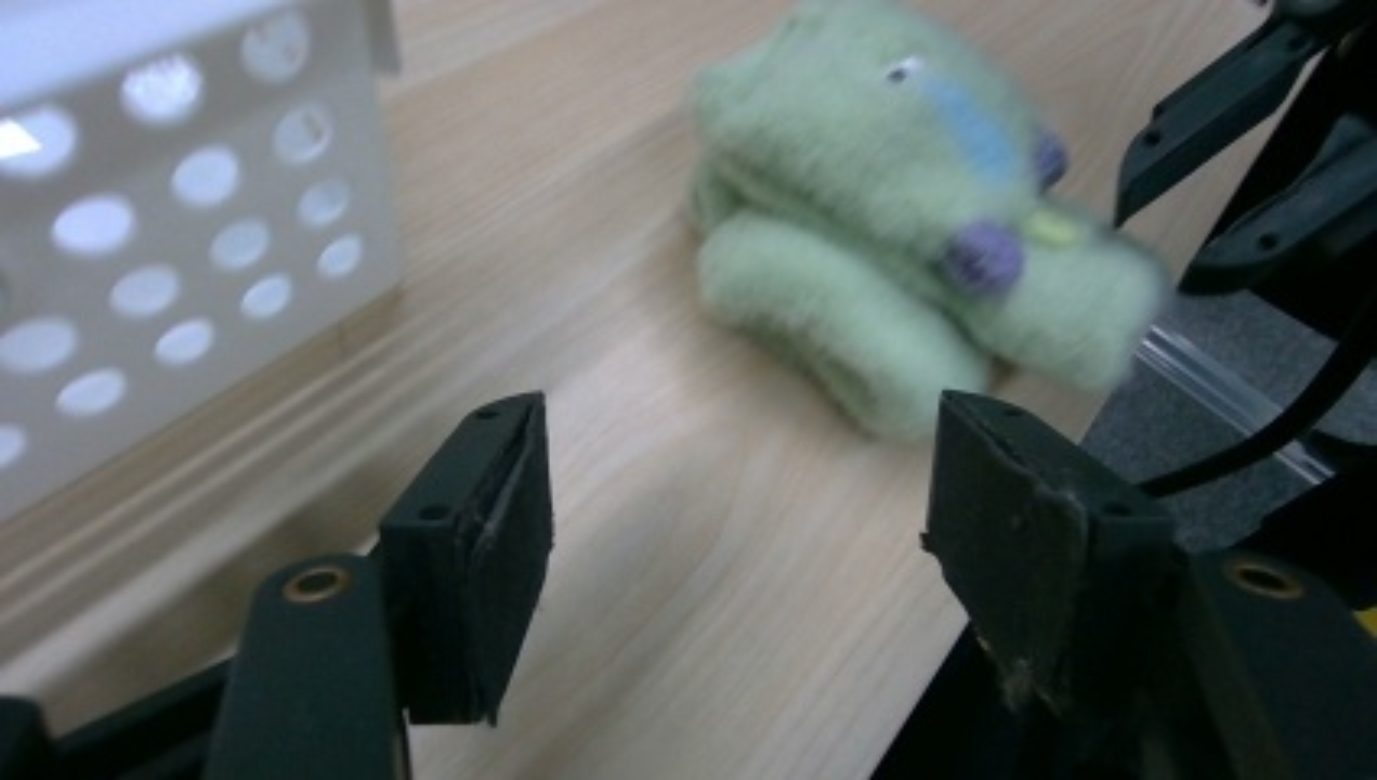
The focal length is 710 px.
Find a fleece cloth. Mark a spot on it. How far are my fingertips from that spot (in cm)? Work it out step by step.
Where the fingertips would meet: at (748, 437), depth ≈ 11.4 cm
Fleece cloth: at (901, 264), depth ≈ 14.5 cm
Ahead = object depth − fingertip depth = 14.5 − 11.4 = 3.1 cm
Right of the fingertips ≈ 3.4 cm
Down from the fingertips ≈ -3.3 cm
Total distance = √(ahead² + right² + down²) = √(3.1² + 3.4² + (-3.3)²) = 5.7 cm
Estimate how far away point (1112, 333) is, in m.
0.14
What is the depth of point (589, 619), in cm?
13.3
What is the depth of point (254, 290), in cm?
12.3
